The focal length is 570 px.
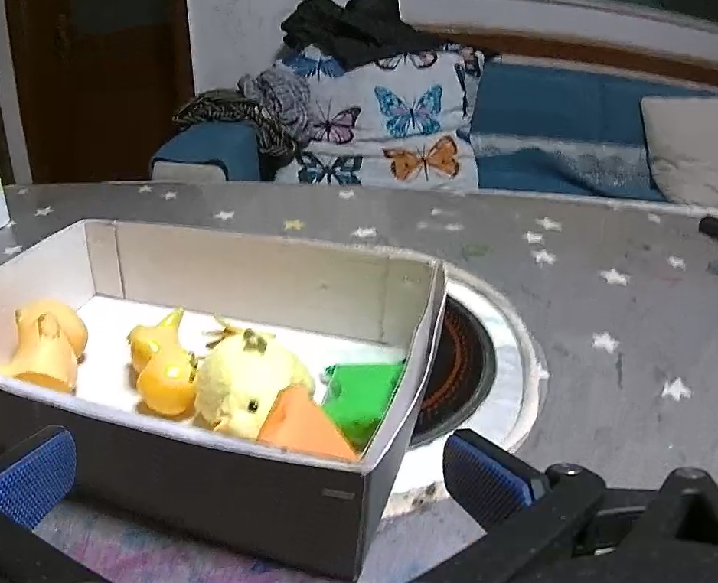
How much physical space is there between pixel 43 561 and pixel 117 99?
2.601m

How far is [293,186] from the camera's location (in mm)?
697

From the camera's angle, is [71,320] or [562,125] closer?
[71,320]

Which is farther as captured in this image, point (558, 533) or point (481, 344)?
point (481, 344)

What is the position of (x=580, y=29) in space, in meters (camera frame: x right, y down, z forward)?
(1.039, -1.152, 2.234)

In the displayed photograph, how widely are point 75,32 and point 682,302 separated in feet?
8.494

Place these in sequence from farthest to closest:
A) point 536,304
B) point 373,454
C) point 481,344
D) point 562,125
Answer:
point 562,125, point 536,304, point 481,344, point 373,454

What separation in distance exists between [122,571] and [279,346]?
141 millimetres

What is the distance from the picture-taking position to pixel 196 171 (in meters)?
1.341

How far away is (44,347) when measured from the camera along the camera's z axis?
29.6cm

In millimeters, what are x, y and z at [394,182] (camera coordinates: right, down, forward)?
(108, -314, 1635)

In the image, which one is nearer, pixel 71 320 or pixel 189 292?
pixel 71 320

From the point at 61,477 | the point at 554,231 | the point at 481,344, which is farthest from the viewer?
the point at 554,231

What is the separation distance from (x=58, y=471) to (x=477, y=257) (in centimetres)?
46.0

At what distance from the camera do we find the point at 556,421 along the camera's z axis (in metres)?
0.328

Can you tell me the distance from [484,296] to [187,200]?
379 millimetres

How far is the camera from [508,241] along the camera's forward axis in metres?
0.563

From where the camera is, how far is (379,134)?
167.1 cm

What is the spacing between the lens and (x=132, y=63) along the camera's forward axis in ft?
7.215

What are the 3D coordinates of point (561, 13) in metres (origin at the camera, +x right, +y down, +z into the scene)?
(0.953, -1.220, 2.224)

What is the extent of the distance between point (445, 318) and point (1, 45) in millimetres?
2500

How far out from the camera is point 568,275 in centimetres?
49.8

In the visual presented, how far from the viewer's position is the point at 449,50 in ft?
5.541
